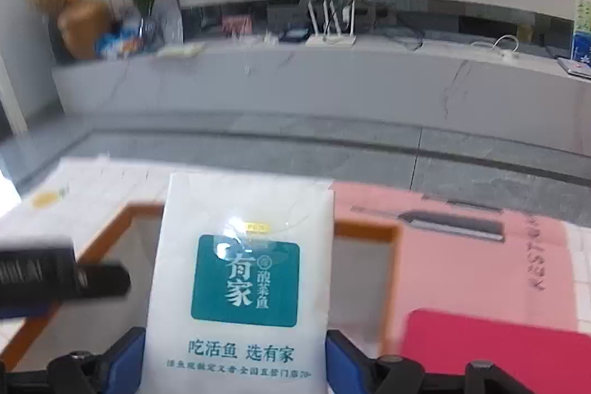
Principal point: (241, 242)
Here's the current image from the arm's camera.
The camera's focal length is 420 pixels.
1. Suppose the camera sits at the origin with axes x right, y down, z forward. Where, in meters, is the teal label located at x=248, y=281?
0.004, 0.014, 0.136
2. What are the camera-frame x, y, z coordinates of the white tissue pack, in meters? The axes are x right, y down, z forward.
0.000, 0.023, 0.133
